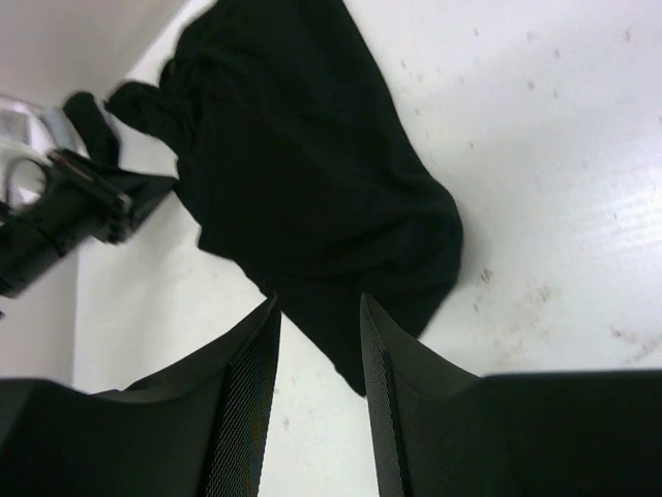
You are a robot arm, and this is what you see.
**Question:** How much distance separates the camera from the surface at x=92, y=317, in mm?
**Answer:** 645

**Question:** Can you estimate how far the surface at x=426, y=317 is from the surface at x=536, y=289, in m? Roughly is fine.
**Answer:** 0.06

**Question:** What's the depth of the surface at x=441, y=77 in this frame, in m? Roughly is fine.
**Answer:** 0.26

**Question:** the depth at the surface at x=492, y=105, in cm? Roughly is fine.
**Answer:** 24

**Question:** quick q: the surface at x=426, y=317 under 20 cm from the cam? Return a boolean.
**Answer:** False

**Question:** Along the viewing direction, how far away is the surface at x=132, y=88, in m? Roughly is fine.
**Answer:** 0.50

